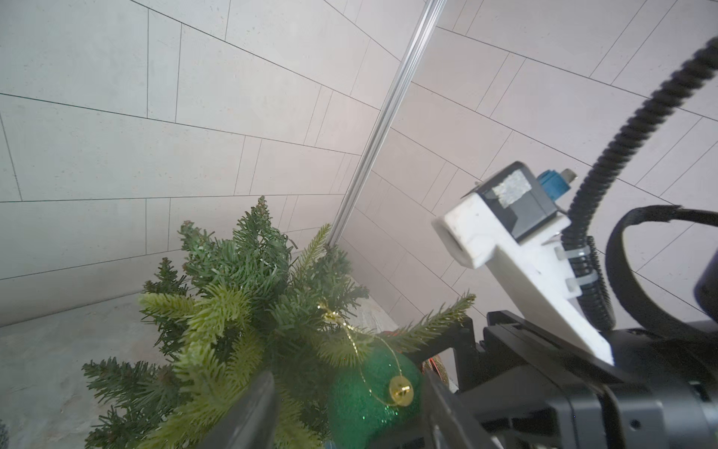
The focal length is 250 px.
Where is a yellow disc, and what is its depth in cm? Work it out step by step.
Location: (400, 385)
Edges: (401, 375), (401, 405)
Size in the image = 405 - 375 = 30 px
Real size ~ 1.4 cm
Distance = focal length * real size / size in the image = 250 * 1.4 / 30 = 11.7 cm
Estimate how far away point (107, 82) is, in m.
0.325
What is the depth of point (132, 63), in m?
0.331
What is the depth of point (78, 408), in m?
0.344
